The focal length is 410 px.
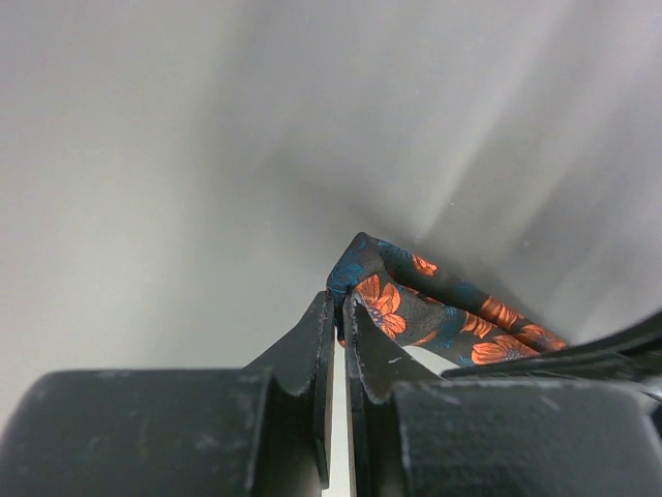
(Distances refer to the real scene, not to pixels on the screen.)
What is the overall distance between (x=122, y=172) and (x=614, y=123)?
0.251 meters

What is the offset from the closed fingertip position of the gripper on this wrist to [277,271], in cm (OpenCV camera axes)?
(-3.1, -0.7, 6.1)

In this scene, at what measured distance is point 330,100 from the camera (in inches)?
7.46

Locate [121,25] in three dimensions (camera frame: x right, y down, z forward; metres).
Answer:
(-0.091, -0.094, 0.169)

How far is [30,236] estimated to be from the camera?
18.8 centimetres

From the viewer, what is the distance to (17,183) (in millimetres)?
181

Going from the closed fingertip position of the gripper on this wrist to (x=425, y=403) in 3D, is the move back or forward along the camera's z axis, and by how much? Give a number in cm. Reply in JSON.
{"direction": "back", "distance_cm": 11.7}

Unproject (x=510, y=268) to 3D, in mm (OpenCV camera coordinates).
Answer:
(100, 11, 231)

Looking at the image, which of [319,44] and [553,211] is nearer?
[319,44]

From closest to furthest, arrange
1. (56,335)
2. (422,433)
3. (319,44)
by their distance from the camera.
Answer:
(422,433)
(319,44)
(56,335)

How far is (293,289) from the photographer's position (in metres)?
0.215

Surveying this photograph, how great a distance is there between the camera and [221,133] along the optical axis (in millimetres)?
187

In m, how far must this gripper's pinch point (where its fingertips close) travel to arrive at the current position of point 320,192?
0.071

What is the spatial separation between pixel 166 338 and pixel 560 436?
21.4cm

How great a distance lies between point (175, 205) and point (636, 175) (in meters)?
0.249

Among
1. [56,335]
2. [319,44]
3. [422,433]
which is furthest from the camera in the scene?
[56,335]

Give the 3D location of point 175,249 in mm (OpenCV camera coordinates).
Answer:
(-80, 0, 199)

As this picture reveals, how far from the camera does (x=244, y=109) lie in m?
0.185

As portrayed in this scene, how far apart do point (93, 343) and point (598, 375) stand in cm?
23.3

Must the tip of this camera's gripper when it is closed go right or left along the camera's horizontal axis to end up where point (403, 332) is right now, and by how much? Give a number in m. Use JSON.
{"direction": "right", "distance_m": 0.029}

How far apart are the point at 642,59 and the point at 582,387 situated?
0.245 metres

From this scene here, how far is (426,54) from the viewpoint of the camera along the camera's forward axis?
189 millimetres

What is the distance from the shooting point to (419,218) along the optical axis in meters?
0.213

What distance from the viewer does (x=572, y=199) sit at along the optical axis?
223 millimetres

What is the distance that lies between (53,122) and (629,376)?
253 millimetres

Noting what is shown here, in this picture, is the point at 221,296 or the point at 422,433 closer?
the point at 422,433

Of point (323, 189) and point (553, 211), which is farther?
point (553, 211)
